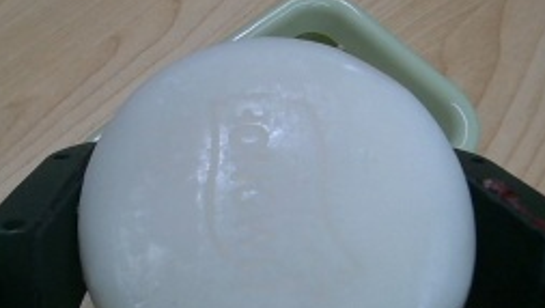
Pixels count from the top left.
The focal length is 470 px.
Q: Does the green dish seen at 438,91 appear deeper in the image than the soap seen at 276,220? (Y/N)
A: Y
